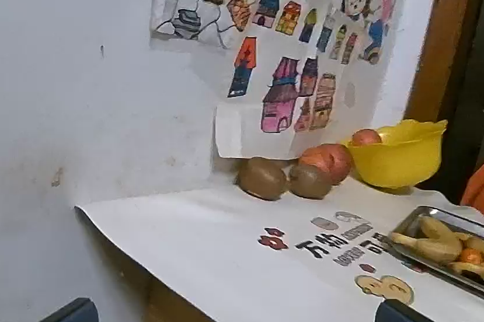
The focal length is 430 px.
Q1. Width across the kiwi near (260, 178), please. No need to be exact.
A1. 7 centimeters.

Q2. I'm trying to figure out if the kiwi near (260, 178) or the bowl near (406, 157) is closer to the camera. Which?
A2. The kiwi.

